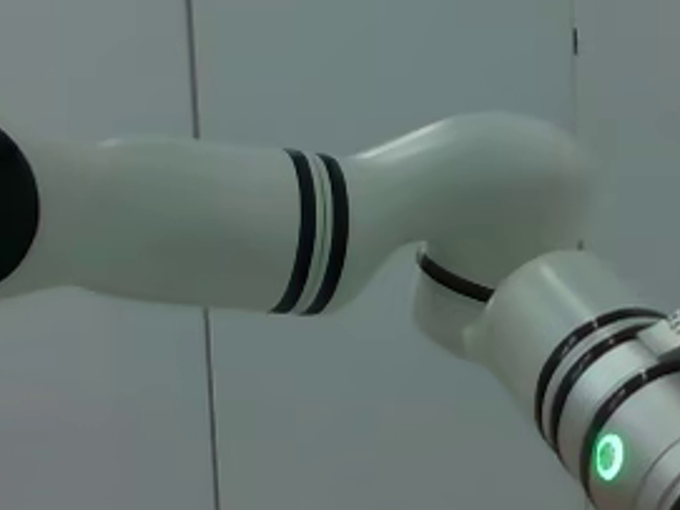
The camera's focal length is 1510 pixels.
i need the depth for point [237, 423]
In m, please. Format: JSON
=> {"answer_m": 1.27}
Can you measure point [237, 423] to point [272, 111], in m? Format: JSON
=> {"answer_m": 0.27}
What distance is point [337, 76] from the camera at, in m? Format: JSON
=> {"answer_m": 1.19}
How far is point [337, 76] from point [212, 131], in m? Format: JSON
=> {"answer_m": 0.11}
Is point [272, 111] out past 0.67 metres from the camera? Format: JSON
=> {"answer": true}
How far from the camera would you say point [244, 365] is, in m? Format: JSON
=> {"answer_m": 1.26}
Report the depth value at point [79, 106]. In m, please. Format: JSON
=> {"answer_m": 1.22}
